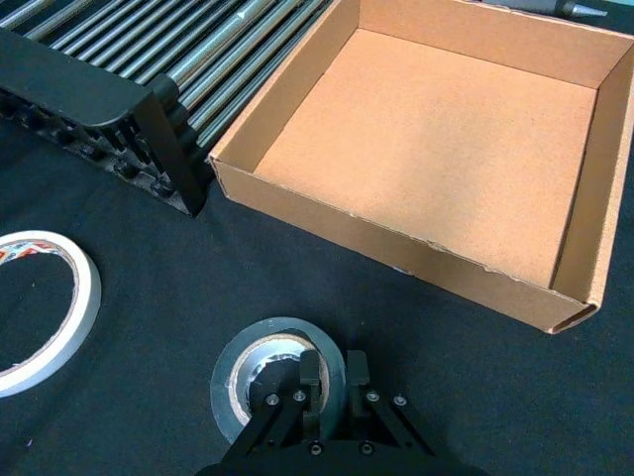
(1) Where in the image can you see any silver tape? (Use unknown if it's out of view.)
Solution: 269,372
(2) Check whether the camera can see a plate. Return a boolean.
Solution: false
